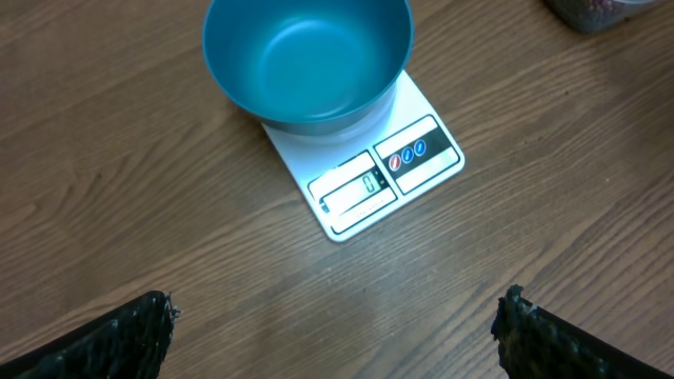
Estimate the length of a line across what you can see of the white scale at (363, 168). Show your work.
Actual span ≈ 15.1 cm
Opposite edges: (299, 186), (432, 107)
Span in pixels = √((432 − 299)² + (186 − 107)²) = 155 px
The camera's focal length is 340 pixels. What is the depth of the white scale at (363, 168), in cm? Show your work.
Distance = focal length × actual span ÷ span in pixels = 340 × 15.1 ÷ 155 = 33.1 cm
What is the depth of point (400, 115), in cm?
33.4
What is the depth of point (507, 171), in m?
0.341
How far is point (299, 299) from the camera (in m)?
0.314
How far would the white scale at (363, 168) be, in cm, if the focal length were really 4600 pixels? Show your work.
Distance = focal length × actual span ÷ span in pixels = 4600 × 15.1 ÷ 155 = 448.1 cm
